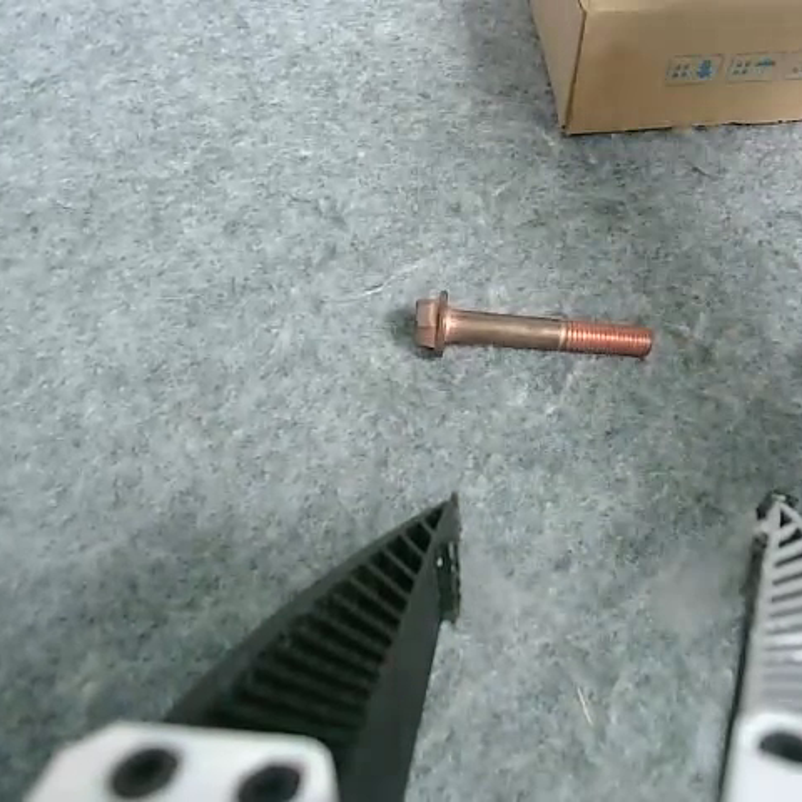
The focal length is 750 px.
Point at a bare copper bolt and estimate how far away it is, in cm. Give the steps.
Pixel: (530, 329)
Endpoints: (415, 321), (647, 327)
Span in pixels = √((647 - 415)² + (327 - 321)²) = 232 px
Actual span ≈ 7.3 cm
Depth = focal length · actual span / span in pixels = 750 · 7.3 / 232 = 23.6 cm
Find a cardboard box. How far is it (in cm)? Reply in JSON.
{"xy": [774, 67], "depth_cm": 27.0}
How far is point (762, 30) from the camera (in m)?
0.255
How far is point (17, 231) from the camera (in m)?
0.259
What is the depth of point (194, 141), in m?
0.280
